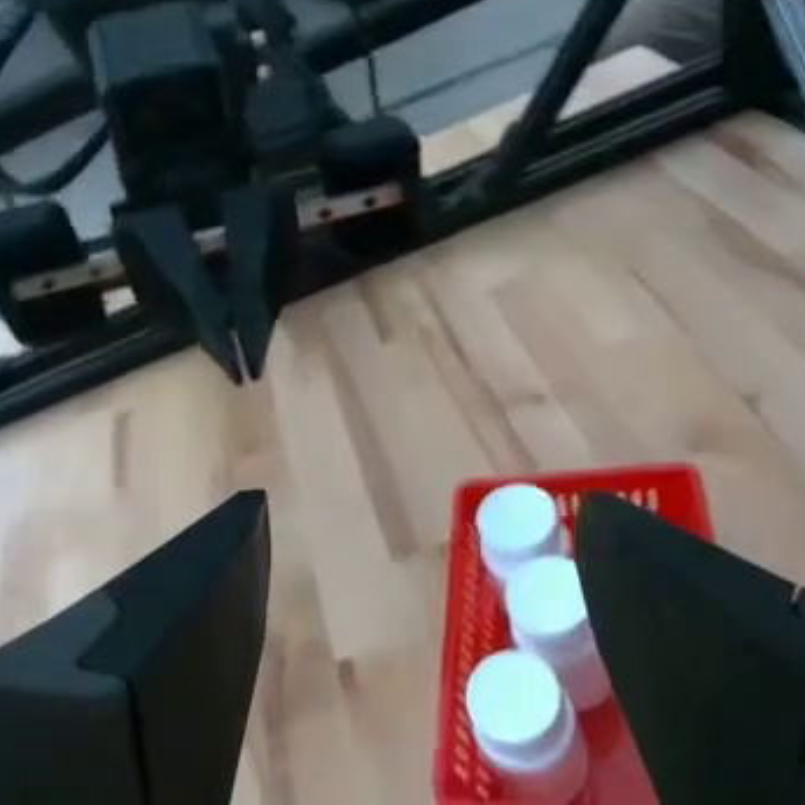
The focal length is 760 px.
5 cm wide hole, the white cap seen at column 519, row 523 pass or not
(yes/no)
yes

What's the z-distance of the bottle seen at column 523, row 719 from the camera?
27.4 cm, roughly.

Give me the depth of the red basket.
That's 35.1 cm.

